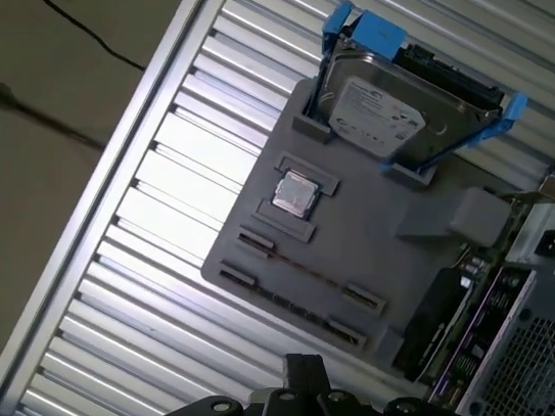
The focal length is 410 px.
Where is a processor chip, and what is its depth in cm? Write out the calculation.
Pixel: (295, 194)
Edge pixels: (277, 185), (314, 202)
Span in the image = √((314 - 277)² + (202 - 185)²) = 41 px
Physical span ≈ 3.6 cm
Distance from the camera = focal length · physical span / span in the image = 410 · 3.6 / 41 = 36.0 cm
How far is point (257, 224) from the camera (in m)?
0.368
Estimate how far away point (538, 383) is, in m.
0.264
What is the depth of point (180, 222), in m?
0.377
